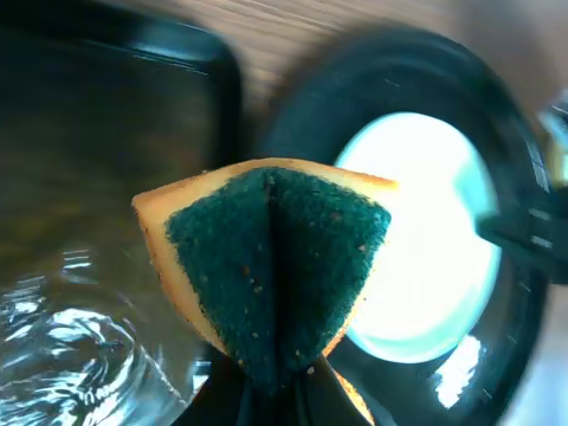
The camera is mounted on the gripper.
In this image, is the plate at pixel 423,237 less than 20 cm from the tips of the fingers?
no
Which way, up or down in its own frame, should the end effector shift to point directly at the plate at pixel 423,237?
down
